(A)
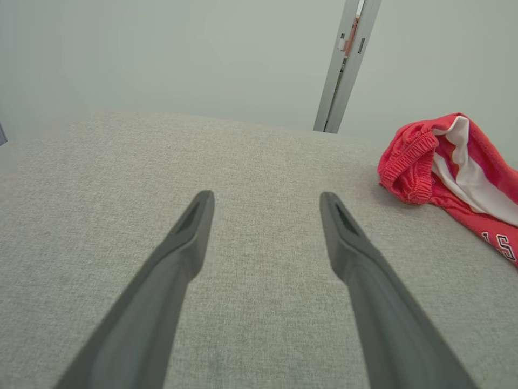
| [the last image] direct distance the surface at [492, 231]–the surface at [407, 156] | 11.3 centimetres. |
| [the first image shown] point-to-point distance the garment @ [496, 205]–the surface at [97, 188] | 40.7 centimetres. |
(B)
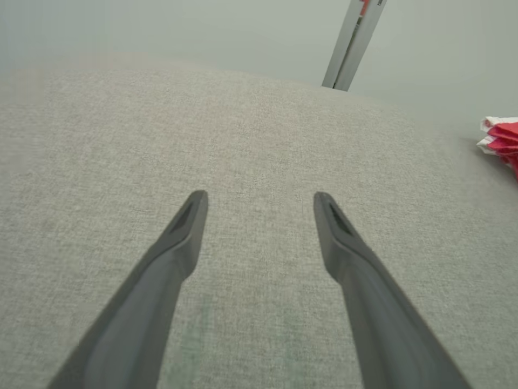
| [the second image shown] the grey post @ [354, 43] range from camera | 63.3 centimetres. |
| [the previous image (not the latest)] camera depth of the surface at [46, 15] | 61.3 centimetres. |
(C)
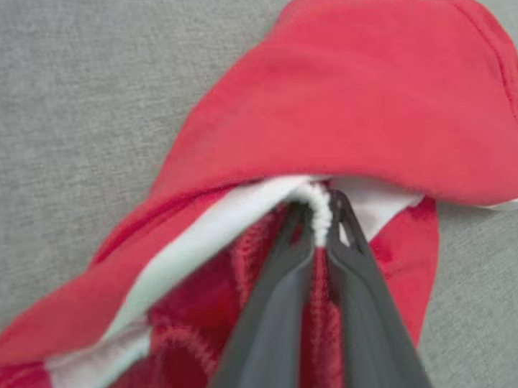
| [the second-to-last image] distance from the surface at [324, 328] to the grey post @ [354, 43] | 68.7 centimetres. |
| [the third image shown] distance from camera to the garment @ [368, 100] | 11.3 centimetres. |
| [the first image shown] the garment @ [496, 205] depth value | 26.1 centimetres. |
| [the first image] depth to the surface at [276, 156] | 34.7 centimetres. |
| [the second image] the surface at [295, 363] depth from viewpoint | 13.8 centimetres. |
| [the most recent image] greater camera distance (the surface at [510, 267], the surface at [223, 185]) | The surface at [510, 267]. |
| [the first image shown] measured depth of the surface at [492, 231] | 25.6 centimetres. |
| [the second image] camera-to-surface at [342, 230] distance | 8.7 centimetres. |
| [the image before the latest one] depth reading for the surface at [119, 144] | 21.6 centimetres. |
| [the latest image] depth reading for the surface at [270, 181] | 9.5 centimetres. |
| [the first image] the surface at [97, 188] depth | 26.3 centimetres. |
